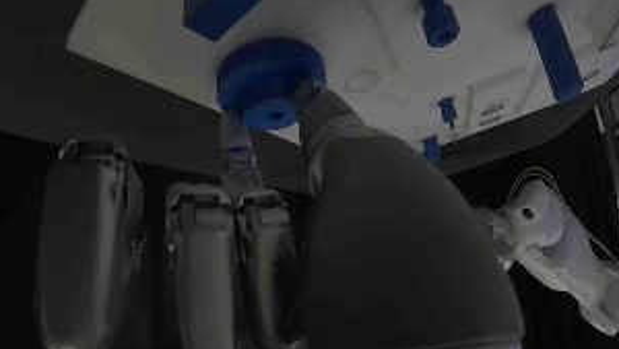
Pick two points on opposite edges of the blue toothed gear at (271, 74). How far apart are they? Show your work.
True size ≈ 4.3 cm
Endpoints: (241, 114), (297, 42)
Apparent size = √((297 - 241)² + (114 - 42)²) = 91 px
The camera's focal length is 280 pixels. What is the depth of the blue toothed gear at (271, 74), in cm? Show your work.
Distance = focal length · true size / apparent size = 280 · 4.3 / 91 = 13.2 cm
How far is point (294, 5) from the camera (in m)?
0.110
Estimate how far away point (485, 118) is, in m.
0.263
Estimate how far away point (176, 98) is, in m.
0.165
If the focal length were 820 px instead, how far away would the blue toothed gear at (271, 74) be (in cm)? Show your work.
Distance = focal length · true size / apparent size = 820 · 4.3 / 91 = 38.7 cm
